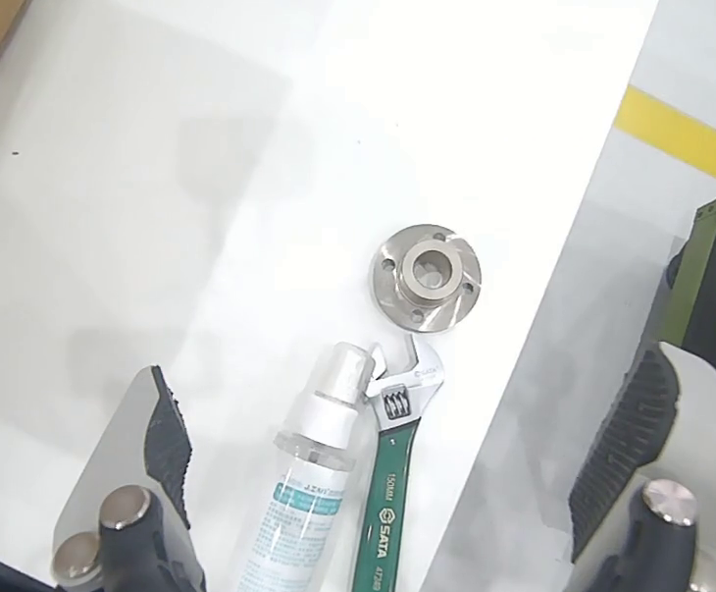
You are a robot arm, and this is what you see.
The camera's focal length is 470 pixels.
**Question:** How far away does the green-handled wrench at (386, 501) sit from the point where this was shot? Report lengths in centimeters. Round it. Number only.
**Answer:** 22

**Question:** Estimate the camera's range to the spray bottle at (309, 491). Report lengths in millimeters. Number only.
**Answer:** 198

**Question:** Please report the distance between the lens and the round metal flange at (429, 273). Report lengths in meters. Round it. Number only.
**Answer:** 0.25

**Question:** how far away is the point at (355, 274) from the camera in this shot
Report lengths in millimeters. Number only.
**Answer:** 253

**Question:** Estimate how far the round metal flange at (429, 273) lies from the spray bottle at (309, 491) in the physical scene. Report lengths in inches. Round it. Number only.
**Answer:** 5

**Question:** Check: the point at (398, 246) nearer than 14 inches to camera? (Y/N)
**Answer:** Y

